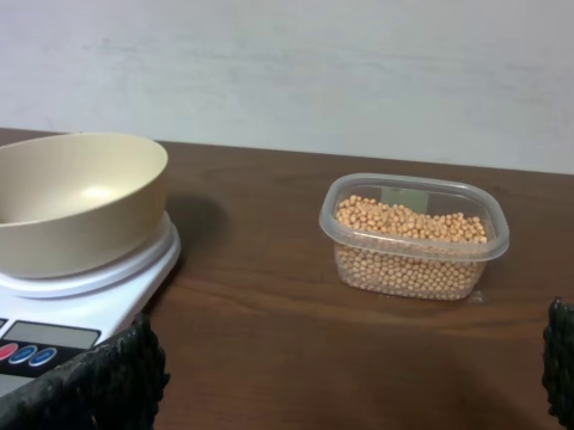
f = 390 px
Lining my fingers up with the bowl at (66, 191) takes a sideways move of 0.270 m to the left.
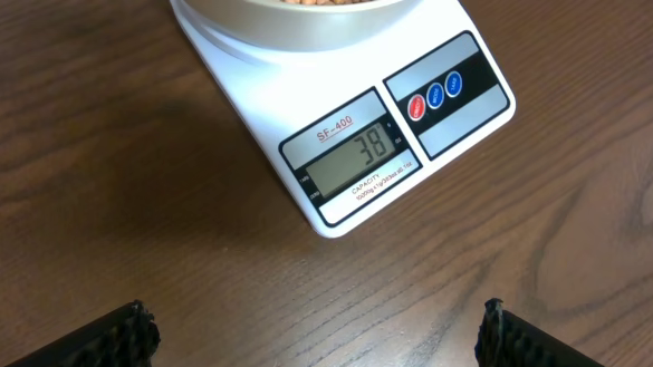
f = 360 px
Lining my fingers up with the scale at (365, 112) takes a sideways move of 0.027 m to the right.
